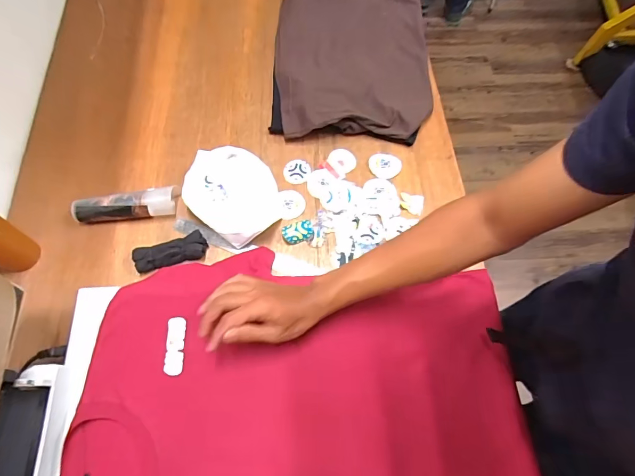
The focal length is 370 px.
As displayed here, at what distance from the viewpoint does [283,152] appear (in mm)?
785

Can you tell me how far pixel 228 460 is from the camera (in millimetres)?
482

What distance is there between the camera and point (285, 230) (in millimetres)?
692

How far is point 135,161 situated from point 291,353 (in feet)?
1.76

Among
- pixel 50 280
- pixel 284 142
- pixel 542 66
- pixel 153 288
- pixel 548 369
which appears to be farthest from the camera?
pixel 542 66

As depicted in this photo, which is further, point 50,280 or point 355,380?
point 50,280

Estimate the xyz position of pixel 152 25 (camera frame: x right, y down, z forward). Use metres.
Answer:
(-0.422, -0.540, 0.933)

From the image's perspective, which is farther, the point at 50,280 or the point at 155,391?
the point at 50,280

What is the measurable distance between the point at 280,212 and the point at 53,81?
2.139 feet

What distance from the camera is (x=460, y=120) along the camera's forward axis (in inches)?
73.32

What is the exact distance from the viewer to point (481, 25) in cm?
216.8

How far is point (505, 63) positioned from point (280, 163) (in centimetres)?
187.3

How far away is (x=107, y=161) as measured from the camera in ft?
2.54

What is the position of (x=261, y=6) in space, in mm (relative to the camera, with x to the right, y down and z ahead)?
(-150, -620, 996)

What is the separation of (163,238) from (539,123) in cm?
189.8

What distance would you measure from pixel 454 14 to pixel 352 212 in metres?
2.07

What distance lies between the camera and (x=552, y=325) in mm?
508

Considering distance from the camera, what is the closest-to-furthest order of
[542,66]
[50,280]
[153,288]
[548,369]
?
[548,369], [153,288], [50,280], [542,66]

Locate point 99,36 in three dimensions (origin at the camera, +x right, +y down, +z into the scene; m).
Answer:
(-0.536, -0.495, 0.894)

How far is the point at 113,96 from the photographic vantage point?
833mm

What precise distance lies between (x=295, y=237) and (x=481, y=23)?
215.4 cm

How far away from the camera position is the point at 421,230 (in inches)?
18.08
